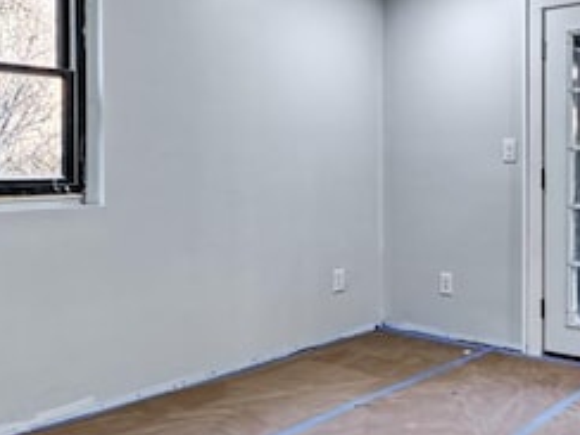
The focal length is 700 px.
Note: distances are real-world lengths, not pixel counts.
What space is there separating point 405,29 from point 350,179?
1078 millimetres

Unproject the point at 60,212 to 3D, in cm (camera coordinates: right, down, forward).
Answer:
(-97, -3, 349)

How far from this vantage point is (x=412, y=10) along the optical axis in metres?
4.57

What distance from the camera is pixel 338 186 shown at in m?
4.60

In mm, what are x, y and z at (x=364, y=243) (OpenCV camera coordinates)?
(530, 174, 4786)

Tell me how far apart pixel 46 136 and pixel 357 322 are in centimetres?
223

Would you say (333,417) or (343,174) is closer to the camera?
(333,417)

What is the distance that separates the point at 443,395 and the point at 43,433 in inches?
69.2

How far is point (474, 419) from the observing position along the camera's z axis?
122 inches

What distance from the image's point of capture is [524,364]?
3850 millimetres

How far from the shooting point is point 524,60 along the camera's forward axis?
3.94 m

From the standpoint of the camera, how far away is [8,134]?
345 cm

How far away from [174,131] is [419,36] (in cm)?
175

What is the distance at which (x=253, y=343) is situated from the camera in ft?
13.9

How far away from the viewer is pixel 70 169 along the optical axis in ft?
11.8

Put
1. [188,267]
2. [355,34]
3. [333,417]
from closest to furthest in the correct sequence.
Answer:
[333,417]
[188,267]
[355,34]

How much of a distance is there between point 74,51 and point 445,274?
2.47 m

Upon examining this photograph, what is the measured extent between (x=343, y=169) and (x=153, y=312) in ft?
4.95

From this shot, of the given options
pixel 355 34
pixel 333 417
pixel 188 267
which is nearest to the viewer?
pixel 333 417

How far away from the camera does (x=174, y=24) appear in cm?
379

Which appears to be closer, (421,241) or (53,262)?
(53,262)

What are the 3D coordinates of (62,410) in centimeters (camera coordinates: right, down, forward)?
(-95, 85, 352)

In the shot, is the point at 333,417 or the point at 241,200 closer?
the point at 333,417
